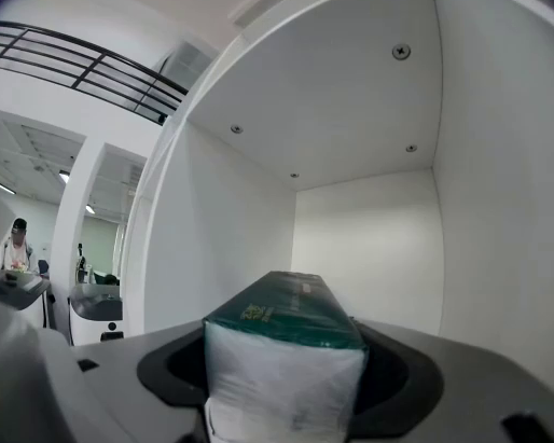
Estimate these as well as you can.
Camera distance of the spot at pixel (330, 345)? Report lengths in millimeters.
Approximately 57 mm.

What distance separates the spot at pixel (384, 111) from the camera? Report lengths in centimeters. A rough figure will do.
Approximately 13 cm.

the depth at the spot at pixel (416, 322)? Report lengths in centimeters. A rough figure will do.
Approximately 15 cm.

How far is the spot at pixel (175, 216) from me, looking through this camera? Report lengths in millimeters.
Approximately 156 mm.

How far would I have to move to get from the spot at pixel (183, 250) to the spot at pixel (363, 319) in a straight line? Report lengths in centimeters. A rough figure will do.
Approximately 26 cm.

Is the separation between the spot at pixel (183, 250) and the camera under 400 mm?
Yes.

